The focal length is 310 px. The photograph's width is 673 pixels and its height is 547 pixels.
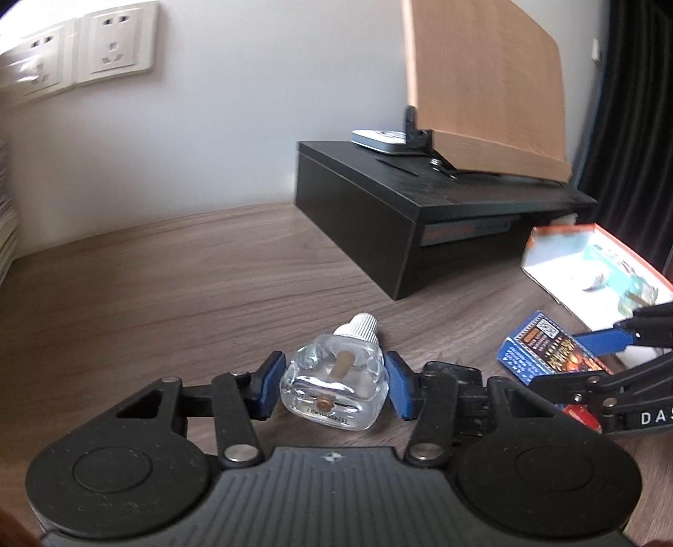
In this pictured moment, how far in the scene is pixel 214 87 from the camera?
25.6 cm

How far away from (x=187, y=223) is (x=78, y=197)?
0.13m

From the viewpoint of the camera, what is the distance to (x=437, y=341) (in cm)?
19.9

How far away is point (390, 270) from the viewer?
0.22m

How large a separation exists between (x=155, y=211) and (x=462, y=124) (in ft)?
1.10

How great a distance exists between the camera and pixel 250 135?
1.002ft

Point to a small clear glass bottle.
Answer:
(334,387)

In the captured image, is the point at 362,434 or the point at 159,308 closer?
the point at 362,434

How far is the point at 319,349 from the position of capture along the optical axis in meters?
0.14

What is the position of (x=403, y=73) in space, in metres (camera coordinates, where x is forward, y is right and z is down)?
(0.339, 0.090, -0.282)

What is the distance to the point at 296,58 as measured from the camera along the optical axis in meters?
0.28

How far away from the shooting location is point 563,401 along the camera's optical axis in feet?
0.41

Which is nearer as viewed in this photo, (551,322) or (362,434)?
(362,434)

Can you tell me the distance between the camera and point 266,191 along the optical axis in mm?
353

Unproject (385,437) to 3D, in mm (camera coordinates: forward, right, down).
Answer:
(139, 24, 73)

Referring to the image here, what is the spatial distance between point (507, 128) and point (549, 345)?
272 millimetres

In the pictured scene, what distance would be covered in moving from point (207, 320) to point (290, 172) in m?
0.23

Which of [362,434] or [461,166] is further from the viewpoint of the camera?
[461,166]
